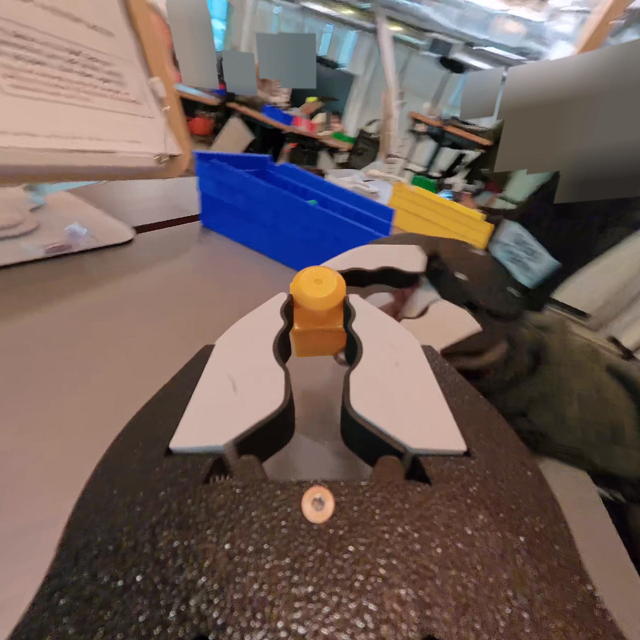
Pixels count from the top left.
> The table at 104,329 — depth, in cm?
It's 22.5 cm away.
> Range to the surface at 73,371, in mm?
That's 190 mm.
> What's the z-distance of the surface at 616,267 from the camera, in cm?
Looks like 305.3 cm.
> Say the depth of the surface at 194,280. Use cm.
Looks like 31.6 cm.
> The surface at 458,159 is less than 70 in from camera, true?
No
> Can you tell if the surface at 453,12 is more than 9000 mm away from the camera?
No
